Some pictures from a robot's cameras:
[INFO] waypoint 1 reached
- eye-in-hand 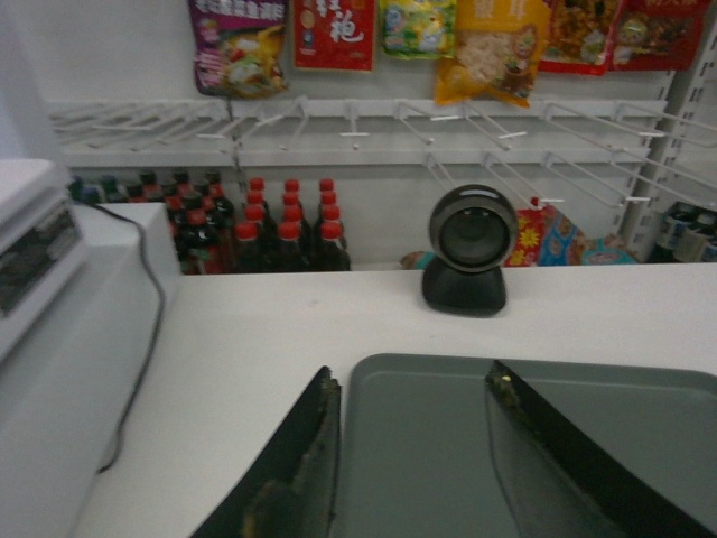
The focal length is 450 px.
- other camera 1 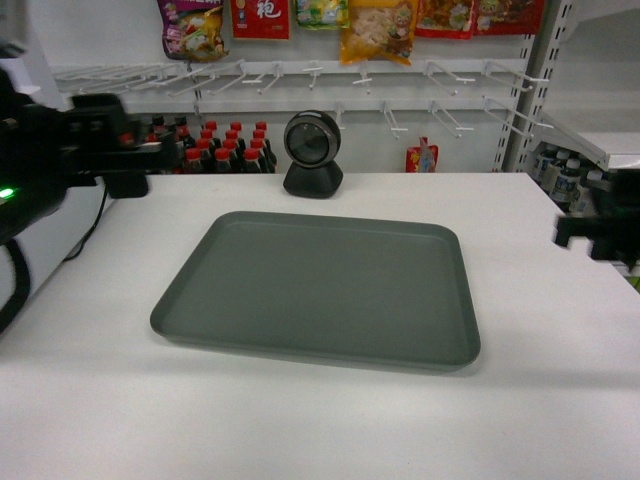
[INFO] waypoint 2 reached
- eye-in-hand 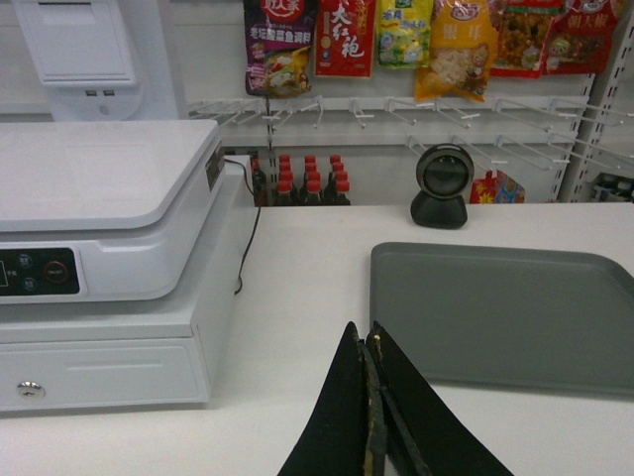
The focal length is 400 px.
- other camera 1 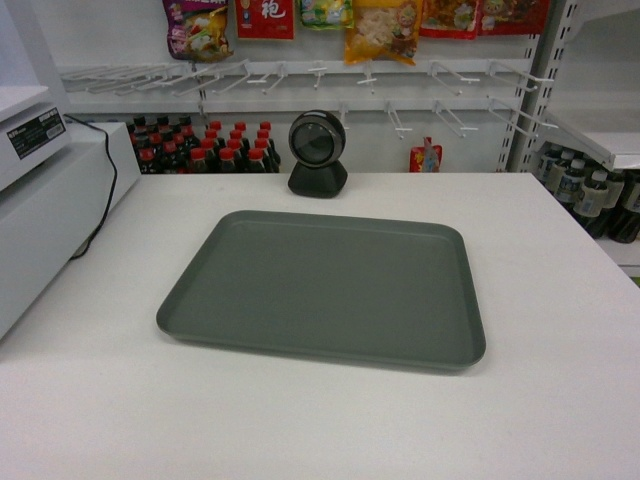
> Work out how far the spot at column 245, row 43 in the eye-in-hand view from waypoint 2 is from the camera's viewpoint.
988 mm, roughly.
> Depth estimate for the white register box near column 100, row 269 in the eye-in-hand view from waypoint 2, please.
That's 286 mm.
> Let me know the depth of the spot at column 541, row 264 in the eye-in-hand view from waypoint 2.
Somewhere near 572 mm.
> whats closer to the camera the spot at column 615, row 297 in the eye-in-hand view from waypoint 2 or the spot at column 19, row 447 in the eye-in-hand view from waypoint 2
Looks like the spot at column 19, row 447 in the eye-in-hand view from waypoint 2.
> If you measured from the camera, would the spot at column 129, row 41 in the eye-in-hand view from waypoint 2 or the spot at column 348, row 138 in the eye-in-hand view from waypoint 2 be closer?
Pretty sure it's the spot at column 129, row 41 in the eye-in-hand view from waypoint 2.
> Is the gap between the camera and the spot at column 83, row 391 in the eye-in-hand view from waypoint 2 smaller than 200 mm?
No
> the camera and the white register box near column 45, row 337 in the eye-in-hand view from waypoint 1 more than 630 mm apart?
No
